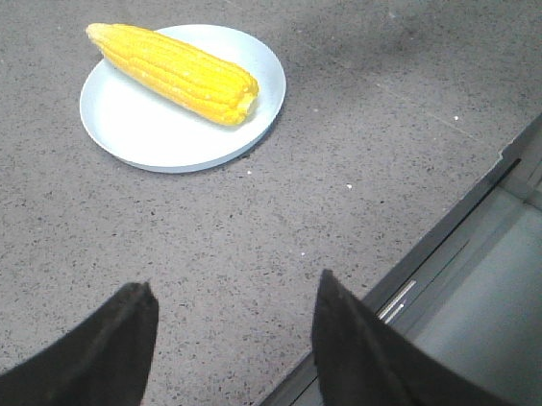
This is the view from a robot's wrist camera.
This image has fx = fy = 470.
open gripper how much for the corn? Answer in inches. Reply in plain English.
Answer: About 1.9 inches, judging by the image.
